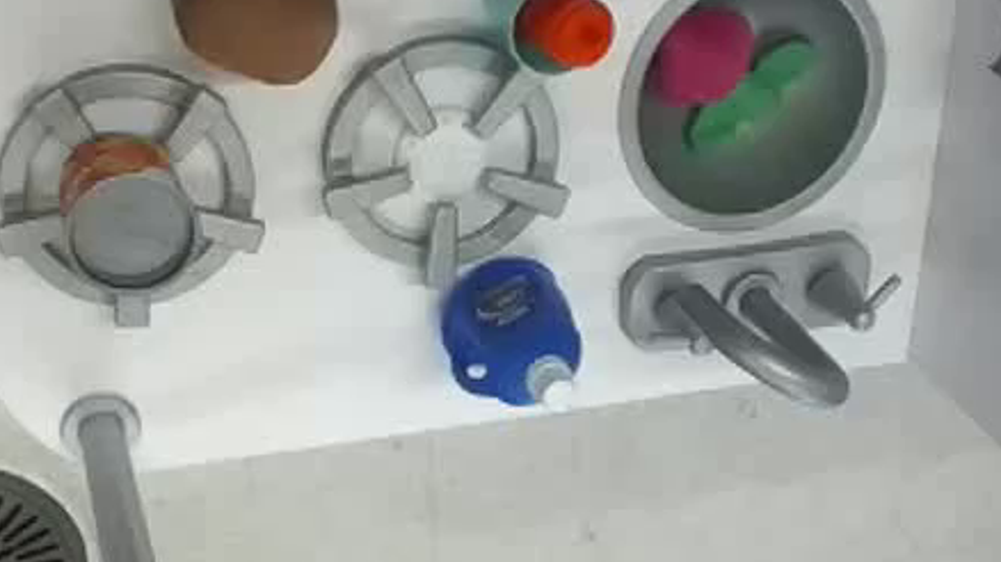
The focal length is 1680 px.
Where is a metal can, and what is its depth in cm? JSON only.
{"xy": [129, 220], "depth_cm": 82.6}
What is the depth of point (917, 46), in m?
0.974
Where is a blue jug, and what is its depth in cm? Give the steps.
Pixel: (510, 327)
Edge pixels: (483, 264), (535, 405)
Size in the image = √((535 - 483)² + (405 - 264)²) = 150 px
Physical size ≈ 8.6 cm
Distance from the camera = focal length × physical size / size in the image = 1680 × 8.6 / 150 = 96.3 cm
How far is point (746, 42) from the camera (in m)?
0.942
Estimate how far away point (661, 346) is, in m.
1.015
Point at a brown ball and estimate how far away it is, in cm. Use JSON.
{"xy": [257, 12], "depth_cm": 78.3}
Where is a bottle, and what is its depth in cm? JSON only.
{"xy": [572, 30], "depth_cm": 87.1}
